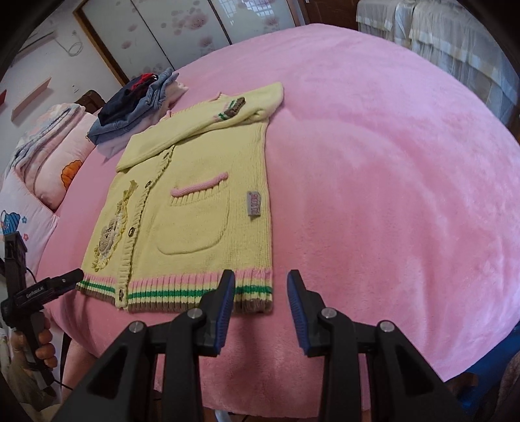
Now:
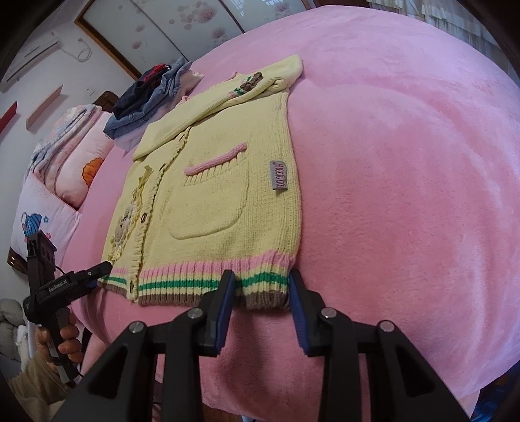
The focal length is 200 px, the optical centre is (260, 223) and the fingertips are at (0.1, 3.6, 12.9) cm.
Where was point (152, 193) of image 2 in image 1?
[139, 209]
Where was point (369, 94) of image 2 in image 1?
[341, 131]
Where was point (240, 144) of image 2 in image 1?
[222, 173]
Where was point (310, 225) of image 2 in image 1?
[279, 245]
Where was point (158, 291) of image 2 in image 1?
[148, 300]
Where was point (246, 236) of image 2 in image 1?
[226, 253]
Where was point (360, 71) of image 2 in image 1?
[337, 106]
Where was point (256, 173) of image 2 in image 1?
[236, 201]
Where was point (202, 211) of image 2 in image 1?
[188, 231]
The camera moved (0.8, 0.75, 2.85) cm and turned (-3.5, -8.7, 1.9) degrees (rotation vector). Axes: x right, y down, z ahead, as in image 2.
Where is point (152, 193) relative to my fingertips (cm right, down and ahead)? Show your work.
Match in image 1: (139, 209)
Lens distortion: too large to triangulate
Estimated depth ≈ 20.8 cm
Right of the camera ≈ -12.7 cm
Down from the camera ≈ -3.6 cm
From the fingertips = (right, down, depth) - fingertips = (-12.7, -3.6, 20.8) - (0.1, 3.6, 12.9) = (-12.8, -7.2, 7.9) cm
Between the fingers? no
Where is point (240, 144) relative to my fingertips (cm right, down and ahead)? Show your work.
Match in image 1: (222, 173)
Lens distortion: too large to triangulate
Estimated depth ≈ 16.9 cm
Right of the camera ≈ -1.8 cm
Down from the camera ≈ -7.2 cm
From the fingertips = (right, down, depth) - fingertips = (-1.8, -7.2, 16.9) - (0.1, 3.6, 12.9) = (-1.9, -10.8, 4.0) cm
Between the fingers? no
